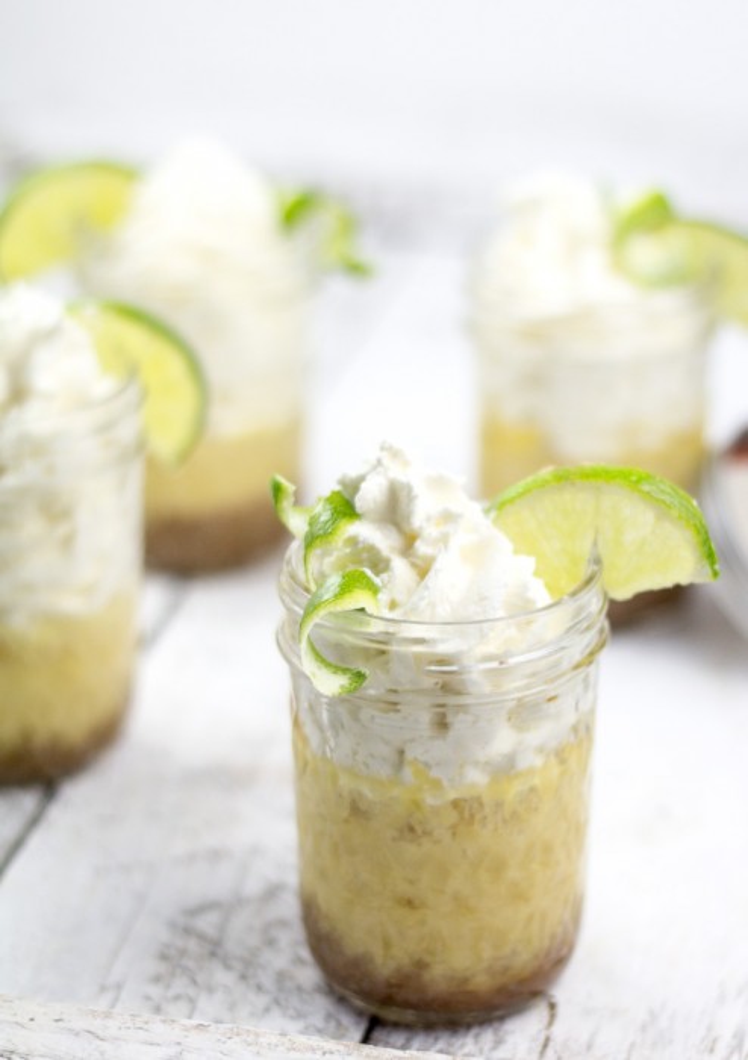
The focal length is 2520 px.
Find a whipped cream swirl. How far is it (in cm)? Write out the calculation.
Location: (444, 639)
Opposite edges: (377, 455), (495, 773)
Apparent size = √((495 − 377)² + (773 − 455)²) = 339 px
Actual size ≈ 6.7 cm
Distance = focal length × actual size ÷ apparent size = 2520 × 6.7 ÷ 339 = 49.8 cm
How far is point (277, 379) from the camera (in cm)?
74.0
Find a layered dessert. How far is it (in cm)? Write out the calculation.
Location: (438, 751)
Opposite edges: (415, 465), (451, 1019)
Apparent size = √((451 − 415)² + (1019 − 465)²) = 555 px
Actual size ≈ 11.2 cm
Distance = focal length × actual size ÷ apparent size = 2520 × 11.2 ÷ 555 = 50.9 cm
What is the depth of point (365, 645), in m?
0.494
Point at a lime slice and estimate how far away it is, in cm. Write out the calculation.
Location: (609, 529)
Opposite edges: (491, 508), (715, 553)
Apparent size = √((715 − 491)² + (553 − 508)²) = 228 px
Actual size ≈ 4.7 cm
Distance = focal length × actual size ÷ apparent size = 2520 × 4.7 ÷ 228 = 51.9 cm
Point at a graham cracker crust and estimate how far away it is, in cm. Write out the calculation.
Location: (420, 986)
Opposite edges: (323, 971), (544, 989)
Apparent size = √((544 − 323)² + (989 − 971)²) = 222 px
Actual size ≈ 4.6 cm
Distance = focal length × actual size ÷ apparent size = 2520 × 4.6 ÷ 222 = 52.2 cm
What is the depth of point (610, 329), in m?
0.683
